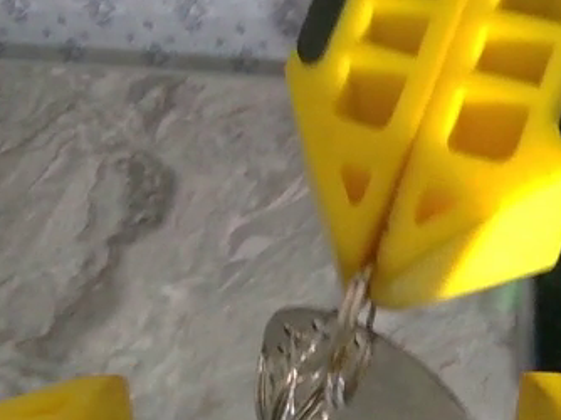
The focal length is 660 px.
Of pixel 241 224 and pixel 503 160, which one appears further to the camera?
pixel 241 224

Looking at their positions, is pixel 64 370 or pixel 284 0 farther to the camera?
pixel 284 0

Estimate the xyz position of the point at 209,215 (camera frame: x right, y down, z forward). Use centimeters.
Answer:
(-5.8, 0.4, 55.2)

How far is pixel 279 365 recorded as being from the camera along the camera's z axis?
0.351 feet

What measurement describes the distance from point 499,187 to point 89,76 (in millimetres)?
696

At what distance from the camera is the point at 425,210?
0.097 metres

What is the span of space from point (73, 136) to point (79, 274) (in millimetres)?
184

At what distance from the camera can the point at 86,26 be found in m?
0.806

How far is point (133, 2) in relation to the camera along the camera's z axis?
764 mm

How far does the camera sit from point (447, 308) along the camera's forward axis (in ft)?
1.516

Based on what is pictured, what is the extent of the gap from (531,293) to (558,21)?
15.26 inches

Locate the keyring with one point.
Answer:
(308, 382)

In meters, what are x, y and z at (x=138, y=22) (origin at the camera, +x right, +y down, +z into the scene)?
(-0.170, -0.225, 0.784)

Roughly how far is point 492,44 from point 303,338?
5.5 centimetres

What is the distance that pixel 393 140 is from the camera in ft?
0.324

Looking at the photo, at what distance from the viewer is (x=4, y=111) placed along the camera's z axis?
69.4cm

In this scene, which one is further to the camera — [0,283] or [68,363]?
[0,283]

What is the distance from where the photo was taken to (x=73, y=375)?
45.5cm
